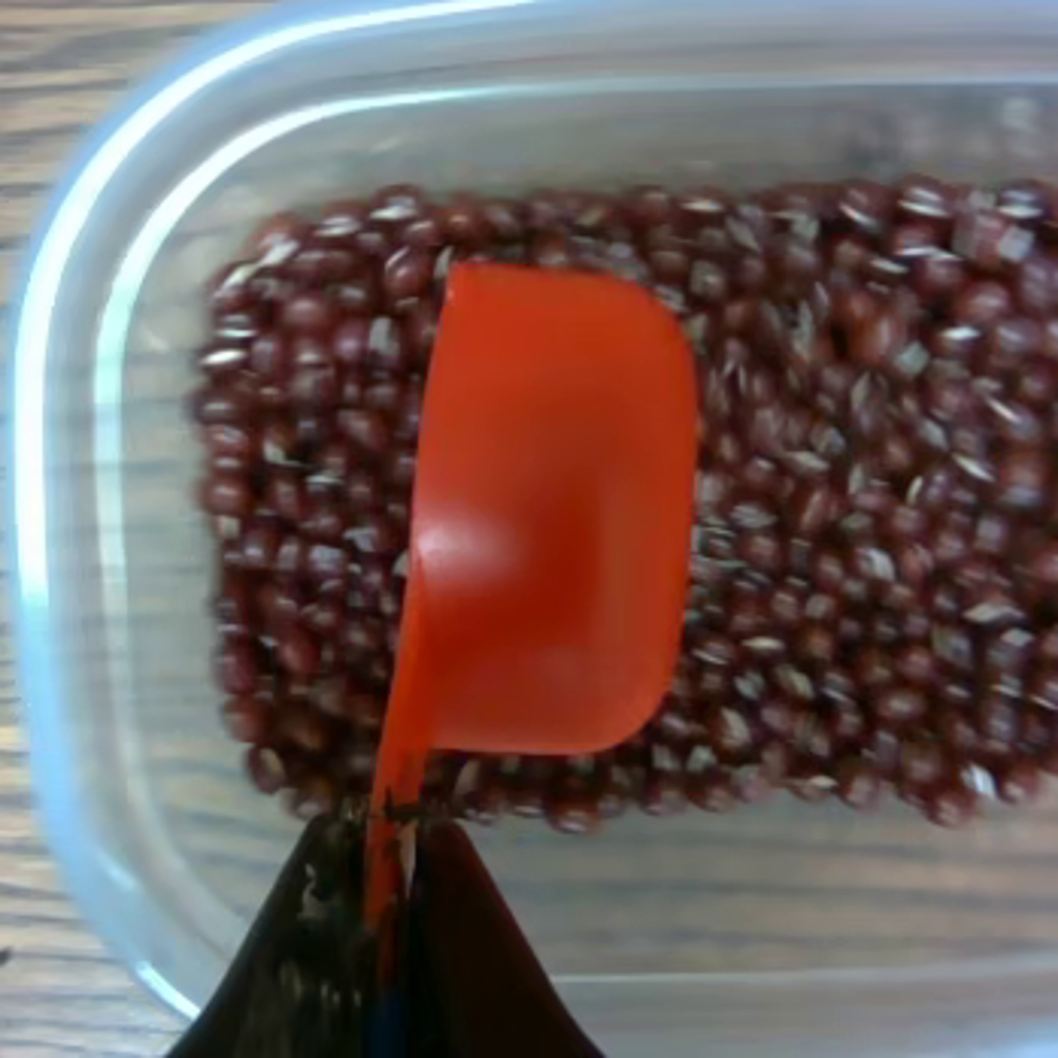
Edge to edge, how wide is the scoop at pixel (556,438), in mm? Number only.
31

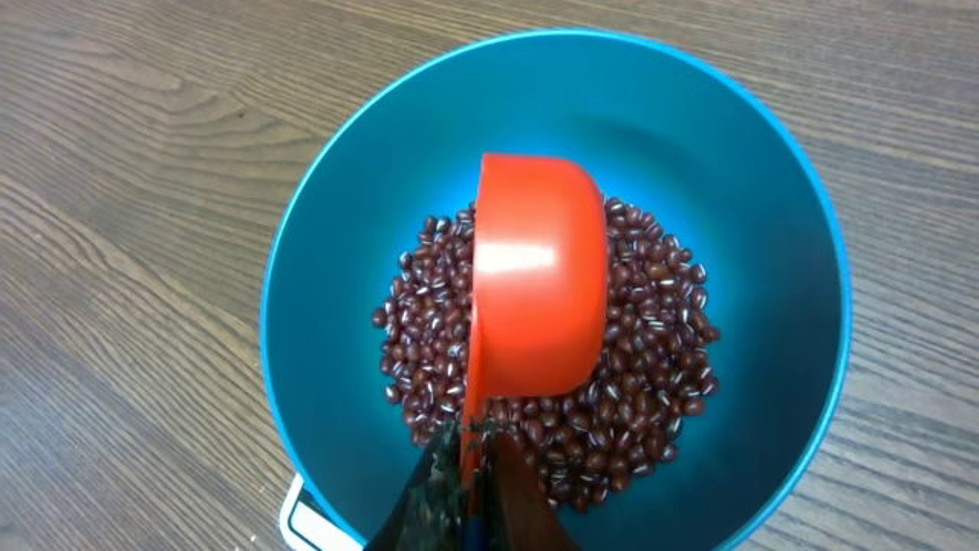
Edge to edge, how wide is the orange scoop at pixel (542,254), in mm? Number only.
28

